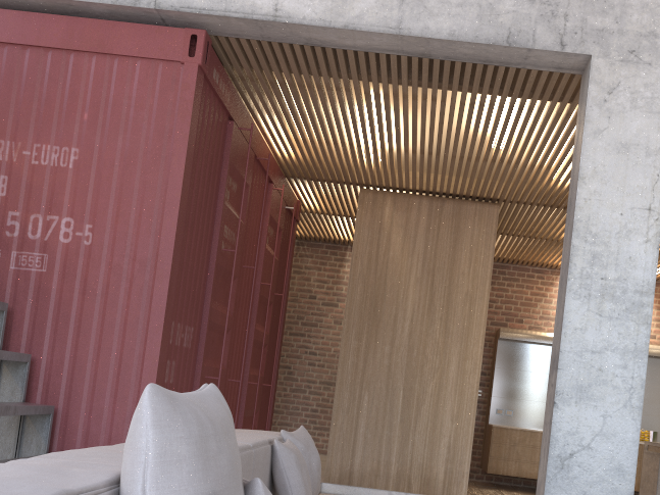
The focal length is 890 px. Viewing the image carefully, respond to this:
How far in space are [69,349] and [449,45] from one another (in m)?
3.03

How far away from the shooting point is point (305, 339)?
13.3 meters

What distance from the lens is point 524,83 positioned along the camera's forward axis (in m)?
6.46

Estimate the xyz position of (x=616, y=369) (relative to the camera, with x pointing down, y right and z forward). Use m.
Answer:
(0.72, 1.71, 5.20)

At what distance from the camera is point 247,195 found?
765 centimetres

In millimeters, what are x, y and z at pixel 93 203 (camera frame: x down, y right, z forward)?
(-264, -1481, 5808)

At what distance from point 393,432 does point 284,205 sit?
2.62 meters

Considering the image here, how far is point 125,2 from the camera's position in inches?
232

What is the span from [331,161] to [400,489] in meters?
3.39

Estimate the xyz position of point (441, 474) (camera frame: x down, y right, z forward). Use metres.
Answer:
(2.32, 1.14, 8.95)

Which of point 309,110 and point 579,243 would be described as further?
point 309,110

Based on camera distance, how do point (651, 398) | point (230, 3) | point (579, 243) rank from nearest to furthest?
point (579, 243)
point (230, 3)
point (651, 398)

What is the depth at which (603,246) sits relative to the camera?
5.33 metres

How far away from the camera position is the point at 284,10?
5.78 m

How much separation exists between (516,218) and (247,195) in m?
3.93

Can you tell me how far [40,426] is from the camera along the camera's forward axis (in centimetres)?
547

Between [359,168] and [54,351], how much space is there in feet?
13.9

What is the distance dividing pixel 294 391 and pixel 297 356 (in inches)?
20.4

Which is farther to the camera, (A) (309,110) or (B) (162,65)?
(A) (309,110)

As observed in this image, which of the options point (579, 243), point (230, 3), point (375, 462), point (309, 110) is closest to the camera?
point (579, 243)

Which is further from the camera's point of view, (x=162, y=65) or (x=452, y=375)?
(x=452, y=375)

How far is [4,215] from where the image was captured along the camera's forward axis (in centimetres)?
584

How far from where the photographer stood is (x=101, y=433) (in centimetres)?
554
